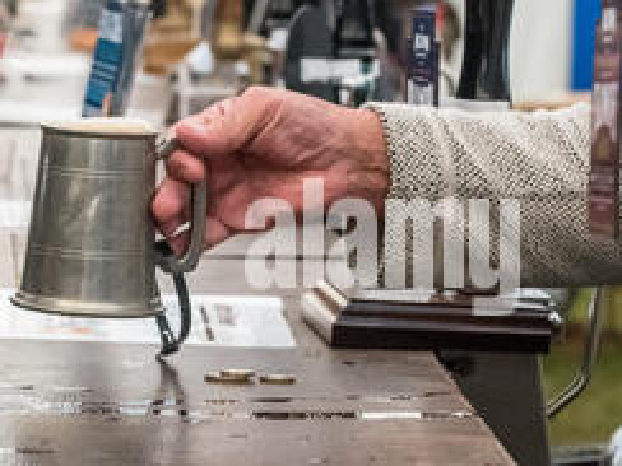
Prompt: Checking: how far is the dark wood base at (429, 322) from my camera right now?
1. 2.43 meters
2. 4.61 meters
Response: 1. 2.43 meters

